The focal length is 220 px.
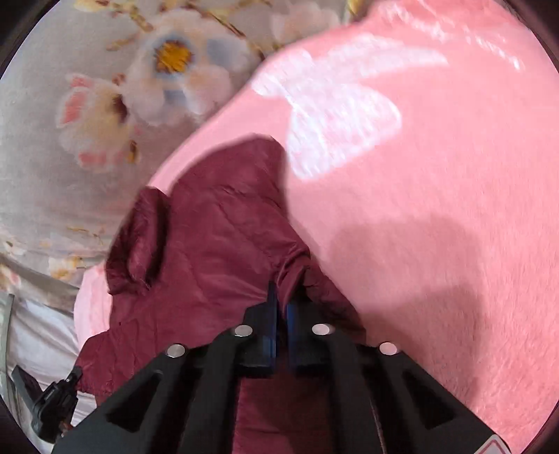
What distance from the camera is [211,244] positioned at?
172 mm

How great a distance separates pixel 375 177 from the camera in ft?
0.41

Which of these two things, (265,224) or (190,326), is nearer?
(265,224)

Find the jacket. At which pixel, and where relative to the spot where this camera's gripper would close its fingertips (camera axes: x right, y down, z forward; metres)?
[224, 244], offset (-0.044, -0.029, 0.033)

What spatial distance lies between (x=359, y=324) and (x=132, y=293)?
36.1 centimetres

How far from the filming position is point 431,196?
0.10 meters

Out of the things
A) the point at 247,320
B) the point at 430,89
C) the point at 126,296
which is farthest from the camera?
the point at 126,296

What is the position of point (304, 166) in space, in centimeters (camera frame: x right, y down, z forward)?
(1.9, -5.5, 16.8)

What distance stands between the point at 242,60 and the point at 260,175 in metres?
0.28

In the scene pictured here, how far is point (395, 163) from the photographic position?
0.387 feet

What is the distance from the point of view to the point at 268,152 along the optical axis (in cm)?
18.0

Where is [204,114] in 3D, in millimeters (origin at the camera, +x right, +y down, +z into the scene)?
(-143, -226, 345)

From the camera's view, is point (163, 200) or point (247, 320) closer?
point (247, 320)

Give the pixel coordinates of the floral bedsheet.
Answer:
[70, 140]

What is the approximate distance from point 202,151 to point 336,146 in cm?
22.5

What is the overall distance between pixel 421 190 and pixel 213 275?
0.15 meters

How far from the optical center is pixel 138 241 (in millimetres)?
328

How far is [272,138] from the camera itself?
192 millimetres

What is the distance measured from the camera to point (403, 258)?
0.10 m
